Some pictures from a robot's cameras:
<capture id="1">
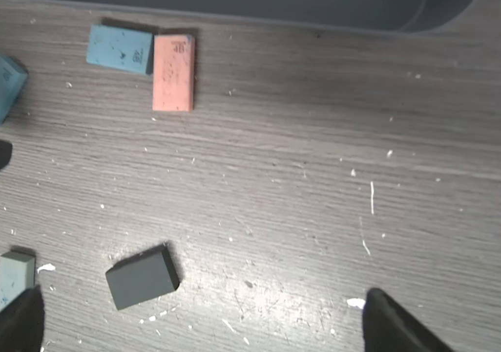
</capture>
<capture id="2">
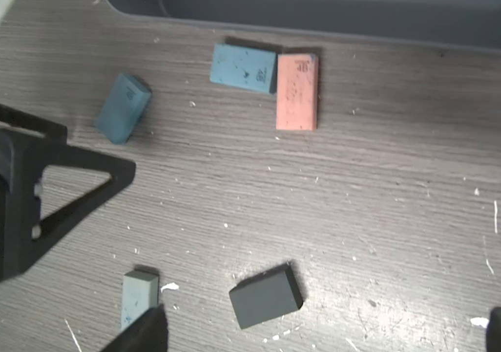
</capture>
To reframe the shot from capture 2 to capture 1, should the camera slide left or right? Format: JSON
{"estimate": "right"}

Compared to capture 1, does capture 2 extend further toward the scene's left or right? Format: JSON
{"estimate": "left"}

